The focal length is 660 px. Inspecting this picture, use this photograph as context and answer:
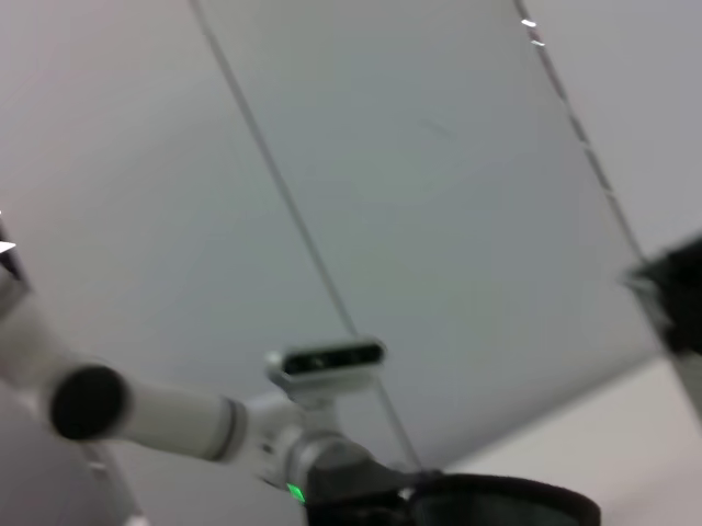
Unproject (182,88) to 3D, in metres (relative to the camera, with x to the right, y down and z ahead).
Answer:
(-0.242, -0.244, 0.921)

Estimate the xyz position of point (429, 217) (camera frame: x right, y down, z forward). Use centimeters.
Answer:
(9.8, -6.5, 91.6)

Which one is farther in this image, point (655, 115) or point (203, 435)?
point (655, 115)

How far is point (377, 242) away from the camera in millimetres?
916

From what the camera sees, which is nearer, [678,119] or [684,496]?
[684,496]

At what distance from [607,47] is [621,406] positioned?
1.491 ft

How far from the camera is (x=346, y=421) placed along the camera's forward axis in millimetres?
921

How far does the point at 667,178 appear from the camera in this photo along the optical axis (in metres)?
0.856

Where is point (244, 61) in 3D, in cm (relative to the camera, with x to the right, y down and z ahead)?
(-15.8, -28.0, 92.0)

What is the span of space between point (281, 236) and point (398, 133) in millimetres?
216

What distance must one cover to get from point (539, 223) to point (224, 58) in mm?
489

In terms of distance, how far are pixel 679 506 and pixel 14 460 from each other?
6.088ft

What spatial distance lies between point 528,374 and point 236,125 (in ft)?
1.726

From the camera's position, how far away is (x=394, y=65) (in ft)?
3.016

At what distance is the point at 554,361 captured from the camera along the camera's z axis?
908 millimetres

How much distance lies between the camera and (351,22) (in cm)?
91.8

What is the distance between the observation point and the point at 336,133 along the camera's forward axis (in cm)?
92.0

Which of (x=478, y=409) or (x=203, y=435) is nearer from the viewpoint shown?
(x=203, y=435)

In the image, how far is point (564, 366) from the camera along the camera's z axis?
35.74 inches

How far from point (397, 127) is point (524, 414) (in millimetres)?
431

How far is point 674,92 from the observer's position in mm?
811
